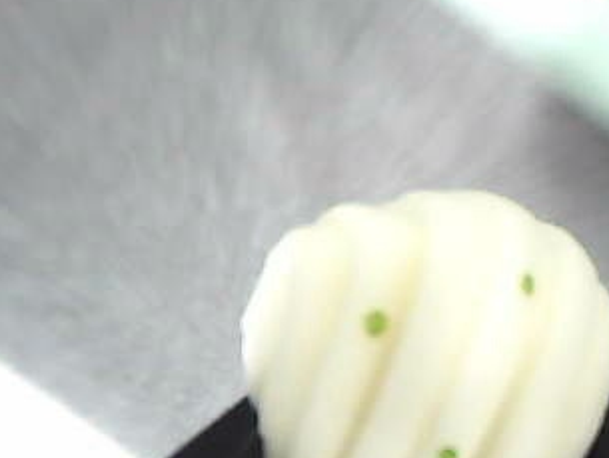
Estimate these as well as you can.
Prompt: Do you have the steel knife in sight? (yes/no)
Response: No

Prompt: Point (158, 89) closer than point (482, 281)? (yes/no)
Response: No

